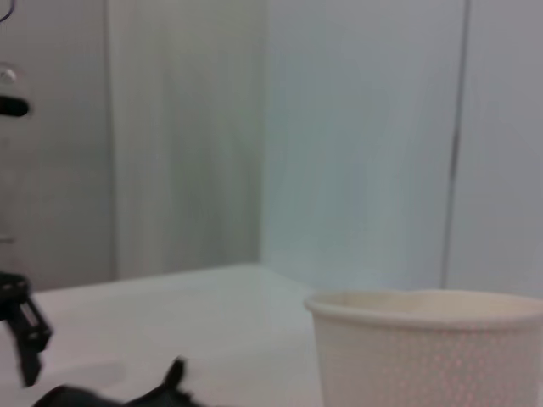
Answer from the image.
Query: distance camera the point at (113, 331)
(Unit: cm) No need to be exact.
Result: It's about 58 centimetres away.
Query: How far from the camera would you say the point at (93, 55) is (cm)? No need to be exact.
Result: It's roughly 115 centimetres from the lens.
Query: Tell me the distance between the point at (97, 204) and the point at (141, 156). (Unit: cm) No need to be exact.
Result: That's roughly 15 centimetres.
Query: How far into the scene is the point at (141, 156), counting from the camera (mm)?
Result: Roughly 1206 millimetres from the viewpoint.
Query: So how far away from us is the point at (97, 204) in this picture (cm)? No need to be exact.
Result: Its depth is about 121 centimetres.
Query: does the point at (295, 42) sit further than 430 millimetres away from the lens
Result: Yep
